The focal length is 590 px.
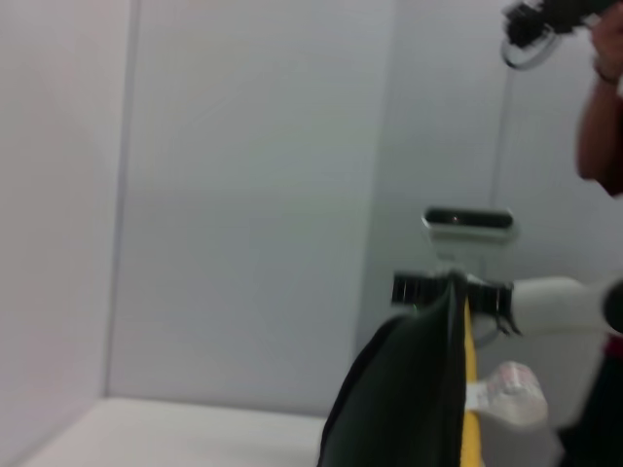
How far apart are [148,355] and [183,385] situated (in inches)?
3.01

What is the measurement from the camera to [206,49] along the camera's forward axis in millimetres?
927

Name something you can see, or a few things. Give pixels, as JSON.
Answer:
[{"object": "towel", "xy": [429, 389]}]

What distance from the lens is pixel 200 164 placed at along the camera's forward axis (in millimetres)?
946

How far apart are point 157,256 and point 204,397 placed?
0.250 meters

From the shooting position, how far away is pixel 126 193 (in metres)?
0.933

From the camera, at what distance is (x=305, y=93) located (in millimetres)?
953

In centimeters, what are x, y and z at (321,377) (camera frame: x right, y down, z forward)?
(2.8, 23.8, 100.2)

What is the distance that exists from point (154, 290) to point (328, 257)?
0.288 m

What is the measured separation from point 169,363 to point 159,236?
0.688 ft

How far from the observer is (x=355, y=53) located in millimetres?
958

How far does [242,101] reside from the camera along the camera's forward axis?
0.943 m

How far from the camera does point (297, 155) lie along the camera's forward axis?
96.2 centimetres

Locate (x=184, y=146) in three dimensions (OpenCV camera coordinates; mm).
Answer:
(-190, -142, 939)

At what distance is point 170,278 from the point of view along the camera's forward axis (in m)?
0.960
